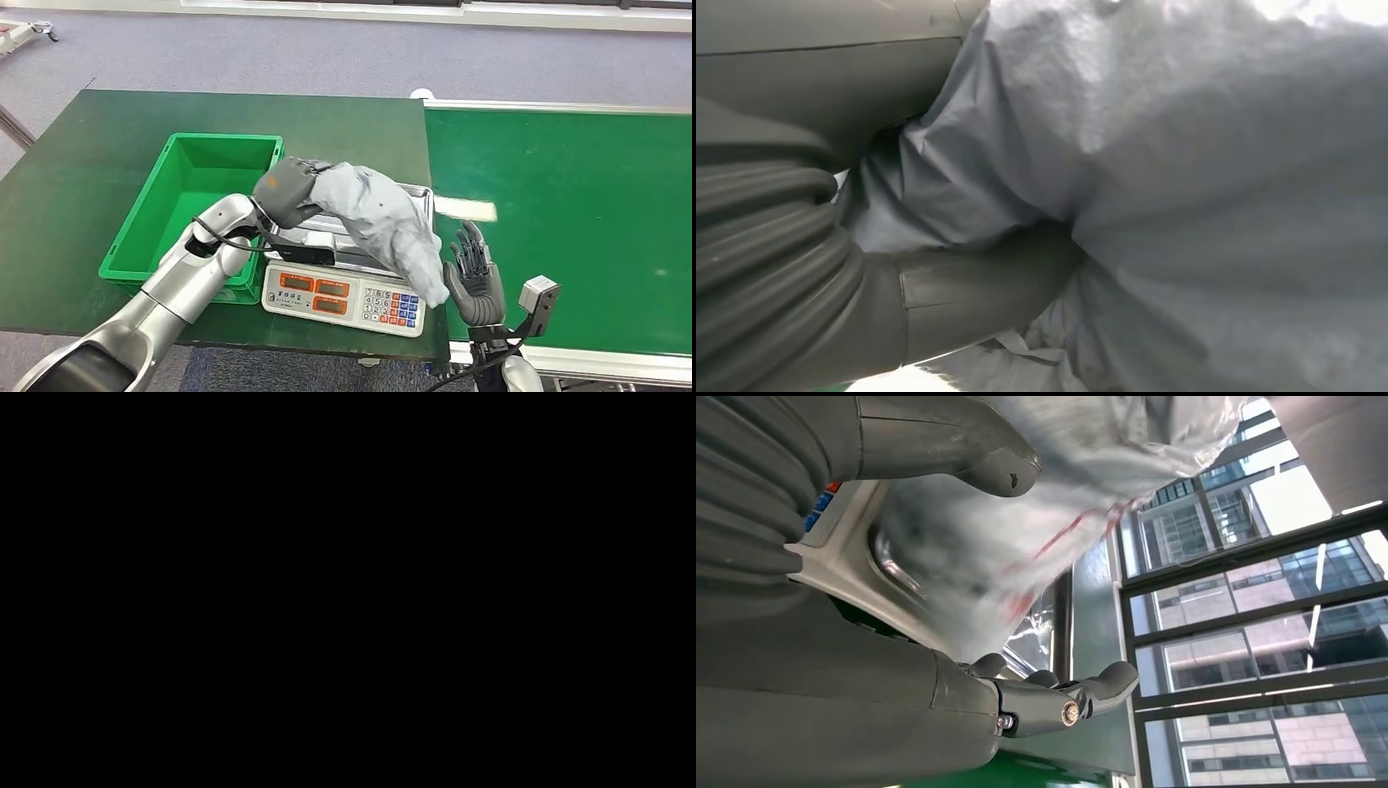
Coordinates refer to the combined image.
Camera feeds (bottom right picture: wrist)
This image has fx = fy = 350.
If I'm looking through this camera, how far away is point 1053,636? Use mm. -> 372
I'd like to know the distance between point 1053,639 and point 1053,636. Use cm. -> 0.5
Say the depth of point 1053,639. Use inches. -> 14.5
